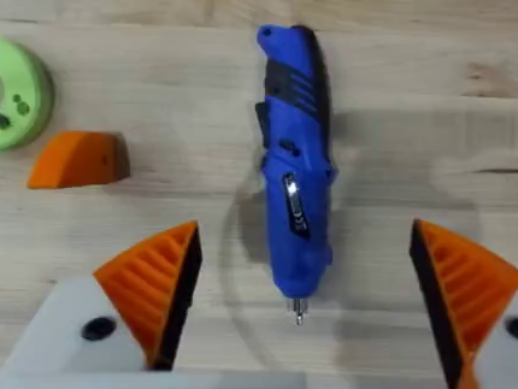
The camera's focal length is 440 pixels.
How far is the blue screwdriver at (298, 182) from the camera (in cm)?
32.0
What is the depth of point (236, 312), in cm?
37.2
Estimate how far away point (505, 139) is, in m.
0.354
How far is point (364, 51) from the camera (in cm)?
34.8
